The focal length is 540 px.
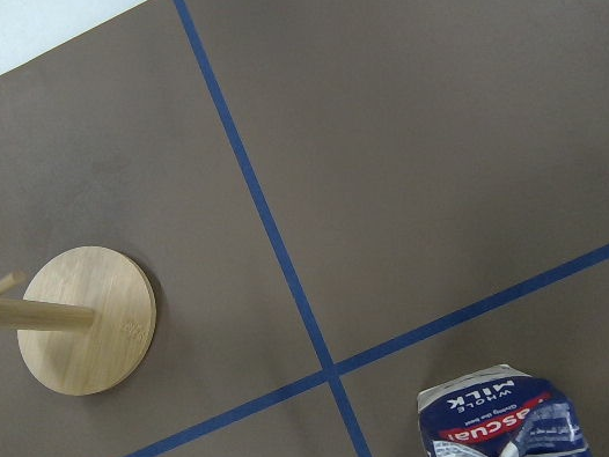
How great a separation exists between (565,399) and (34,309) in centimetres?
35.8

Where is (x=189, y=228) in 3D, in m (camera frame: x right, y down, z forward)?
(-0.103, 0.000, 0.485)

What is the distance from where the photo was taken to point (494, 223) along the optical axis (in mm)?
432

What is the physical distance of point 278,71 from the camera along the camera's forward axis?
0.50 meters

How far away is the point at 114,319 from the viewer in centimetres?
46.8

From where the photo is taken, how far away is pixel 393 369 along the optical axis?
42.6cm

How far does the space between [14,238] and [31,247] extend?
0.069 feet

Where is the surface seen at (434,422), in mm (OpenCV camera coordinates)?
(68, 102, 278)

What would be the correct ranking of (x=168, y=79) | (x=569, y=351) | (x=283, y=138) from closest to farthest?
(x=569, y=351)
(x=283, y=138)
(x=168, y=79)

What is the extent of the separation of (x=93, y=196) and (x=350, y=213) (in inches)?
9.57

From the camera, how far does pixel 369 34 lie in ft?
1.60

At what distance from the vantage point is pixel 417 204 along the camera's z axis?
448 millimetres

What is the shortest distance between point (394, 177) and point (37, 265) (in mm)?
337

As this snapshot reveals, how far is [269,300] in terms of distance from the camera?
1.501 ft

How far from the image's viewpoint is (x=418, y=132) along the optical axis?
0.46m

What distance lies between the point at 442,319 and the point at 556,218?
0.399ft

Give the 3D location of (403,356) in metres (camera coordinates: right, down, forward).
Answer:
(0.079, 0.103, 0.426)

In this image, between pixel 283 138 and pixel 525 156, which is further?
pixel 283 138

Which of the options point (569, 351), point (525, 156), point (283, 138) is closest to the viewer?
point (569, 351)

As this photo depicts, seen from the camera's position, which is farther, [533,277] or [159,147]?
[159,147]

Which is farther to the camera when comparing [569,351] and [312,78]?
[312,78]

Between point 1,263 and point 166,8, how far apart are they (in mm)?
291

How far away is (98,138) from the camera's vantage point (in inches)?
20.58
